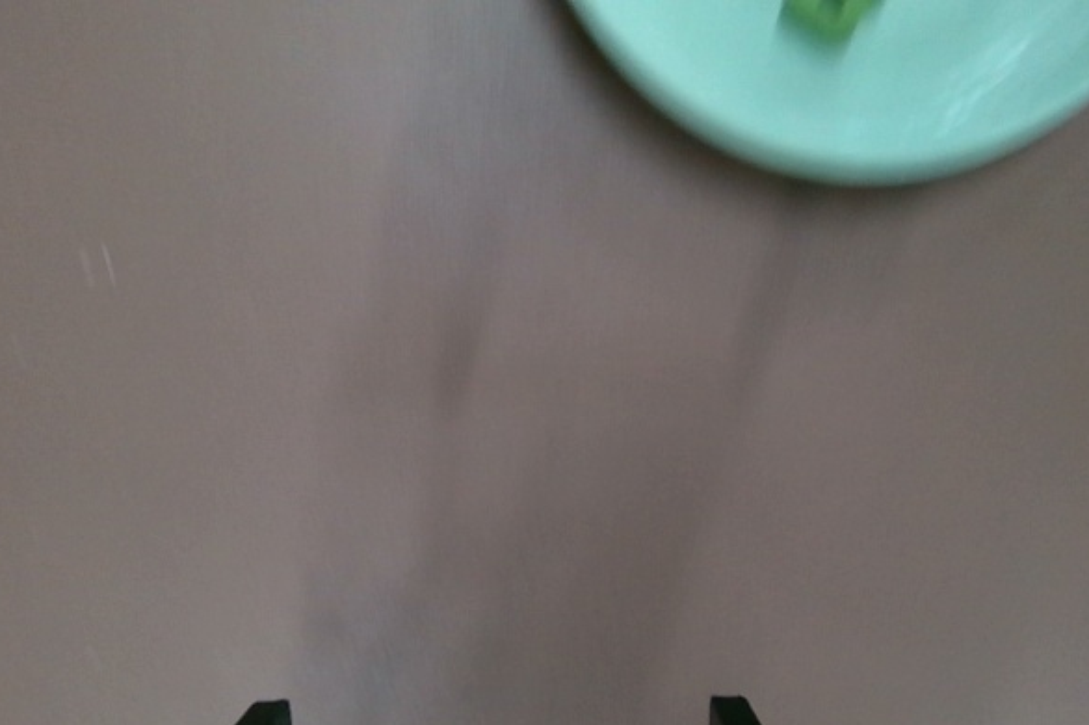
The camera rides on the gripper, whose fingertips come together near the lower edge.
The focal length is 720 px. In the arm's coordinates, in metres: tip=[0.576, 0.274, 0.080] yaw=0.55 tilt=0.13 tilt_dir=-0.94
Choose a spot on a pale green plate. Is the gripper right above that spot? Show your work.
Pale green plate: pixel (943, 84)
Going straight down, the gripper lands at: (511, 563)
Error right in the image ≈ 0.127 m
Error up in the image ≈ 0.148 m
Image right, in the arm's axes = (cos(yaw), sin(yaw)) = (cos(0.55), sin(0.55)) = (0.853, 0.523)
Image up, in the arm's axes = (-sin(yaw), cos(yaw)) = (-0.523, 0.853)
Move = error right · image right + error up · image up = 0.127 · (0.853, 0.523) + 0.148 · (-0.523, 0.853) = (0.031, 0.193) m
New position = tip + move = (0.576, 0.274) + (0.031, 0.193) = (0.607, 0.467) m
Length of the move = √(0.031² + 0.193²) = 0.195 m
Lined up (within 0.02 m)? 0.195 ≥ 0.02, so no
